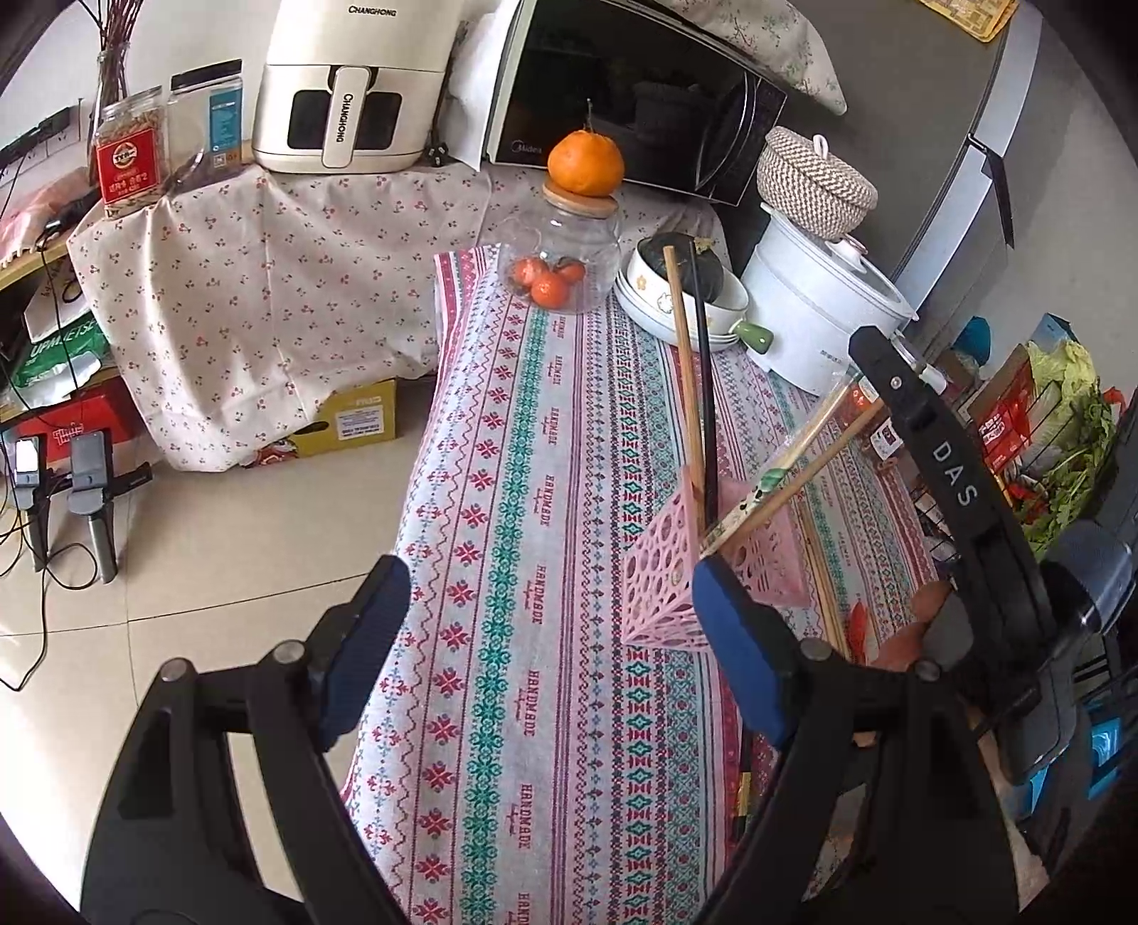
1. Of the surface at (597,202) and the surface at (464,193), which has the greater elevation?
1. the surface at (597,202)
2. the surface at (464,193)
1. the surface at (597,202)
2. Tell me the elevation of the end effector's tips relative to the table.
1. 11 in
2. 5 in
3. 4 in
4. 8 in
2. 5 in
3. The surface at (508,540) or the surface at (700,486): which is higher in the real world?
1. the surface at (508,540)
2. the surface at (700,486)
2. the surface at (700,486)
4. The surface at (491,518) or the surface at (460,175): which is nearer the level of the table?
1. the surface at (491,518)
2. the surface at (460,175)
1. the surface at (491,518)
